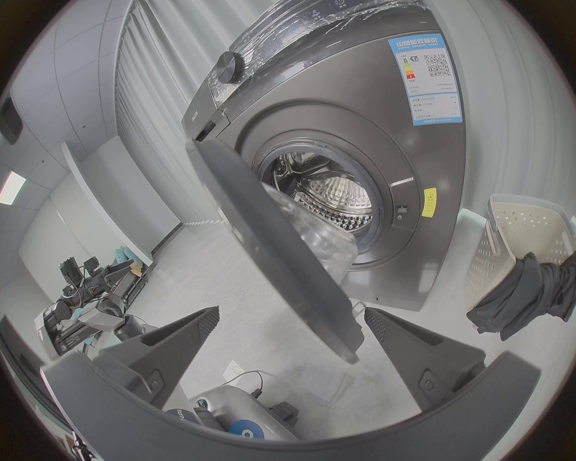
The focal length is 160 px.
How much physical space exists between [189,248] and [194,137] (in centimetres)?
198.6

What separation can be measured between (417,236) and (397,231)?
0.129 ft

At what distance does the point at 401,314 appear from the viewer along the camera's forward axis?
0.446m

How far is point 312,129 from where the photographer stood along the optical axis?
22.4 centimetres

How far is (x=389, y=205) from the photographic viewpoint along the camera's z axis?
243 millimetres

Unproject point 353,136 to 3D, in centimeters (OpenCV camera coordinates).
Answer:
(9.5, -13.7, 19.6)

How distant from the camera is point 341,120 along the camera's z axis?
0.186 meters

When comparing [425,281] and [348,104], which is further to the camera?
[425,281]

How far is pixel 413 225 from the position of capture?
23.4 cm

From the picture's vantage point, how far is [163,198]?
2.737 m

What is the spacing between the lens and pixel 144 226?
249.0 centimetres

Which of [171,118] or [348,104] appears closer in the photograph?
[348,104]

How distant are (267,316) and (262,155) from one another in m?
0.707

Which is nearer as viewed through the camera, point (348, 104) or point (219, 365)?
point (348, 104)

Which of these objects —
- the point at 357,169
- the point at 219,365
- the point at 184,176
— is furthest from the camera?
the point at 184,176

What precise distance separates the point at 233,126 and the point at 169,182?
2.449m

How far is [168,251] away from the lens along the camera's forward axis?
7.832 ft

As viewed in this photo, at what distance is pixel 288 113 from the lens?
0.216 metres

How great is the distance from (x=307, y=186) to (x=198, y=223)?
2.563m

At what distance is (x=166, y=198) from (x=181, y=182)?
1.322 m

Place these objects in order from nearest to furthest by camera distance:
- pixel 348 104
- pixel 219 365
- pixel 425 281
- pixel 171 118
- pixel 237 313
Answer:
1. pixel 348 104
2. pixel 425 281
3. pixel 219 365
4. pixel 237 313
5. pixel 171 118

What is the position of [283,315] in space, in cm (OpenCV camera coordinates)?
(-2.2, 39.8, 67.6)

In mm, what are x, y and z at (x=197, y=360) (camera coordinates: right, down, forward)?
(-503, 720, 634)
